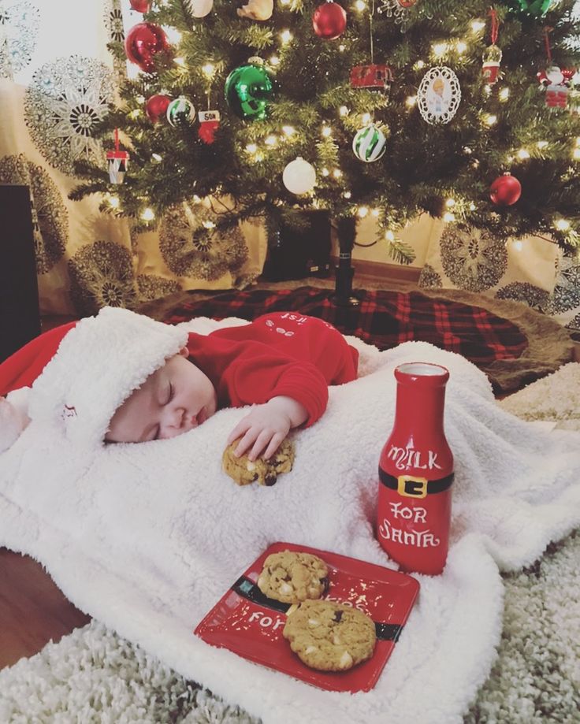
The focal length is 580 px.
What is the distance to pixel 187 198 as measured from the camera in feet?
5.25

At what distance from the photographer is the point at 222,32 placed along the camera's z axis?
1.44m

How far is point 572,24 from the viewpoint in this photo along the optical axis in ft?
5.71

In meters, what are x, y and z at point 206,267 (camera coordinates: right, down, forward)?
(-0.34, -0.39, 2.42)

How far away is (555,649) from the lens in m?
0.59

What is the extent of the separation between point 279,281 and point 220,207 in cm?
40

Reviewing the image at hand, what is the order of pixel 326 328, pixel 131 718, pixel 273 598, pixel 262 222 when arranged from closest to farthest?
pixel 131 718
pixel 273 598
pixel 326 328
pixel 262 222

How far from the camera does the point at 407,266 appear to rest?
2723mm

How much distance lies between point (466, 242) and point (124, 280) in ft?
4.48

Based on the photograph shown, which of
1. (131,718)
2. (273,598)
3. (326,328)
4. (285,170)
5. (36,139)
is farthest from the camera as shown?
(36,139)

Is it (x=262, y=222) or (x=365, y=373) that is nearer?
(x=365, y=373)

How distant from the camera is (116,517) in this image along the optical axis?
0.77 metres

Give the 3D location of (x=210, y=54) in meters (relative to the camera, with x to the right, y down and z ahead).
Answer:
(-0.20, -0.79, 1.50)

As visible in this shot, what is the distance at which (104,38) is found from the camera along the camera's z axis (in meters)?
2.07

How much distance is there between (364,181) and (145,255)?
1133mm

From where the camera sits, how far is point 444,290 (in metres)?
2.27

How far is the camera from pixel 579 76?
215cm

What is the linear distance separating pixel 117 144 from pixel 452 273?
1409 mm

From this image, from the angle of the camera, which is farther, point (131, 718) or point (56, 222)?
point (56, 222)

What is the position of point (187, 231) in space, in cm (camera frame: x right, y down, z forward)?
(-41, -52, 235)

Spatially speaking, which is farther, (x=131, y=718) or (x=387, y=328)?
(x=387, y=328)

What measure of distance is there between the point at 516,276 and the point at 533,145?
95 cm

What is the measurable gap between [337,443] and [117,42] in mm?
1724
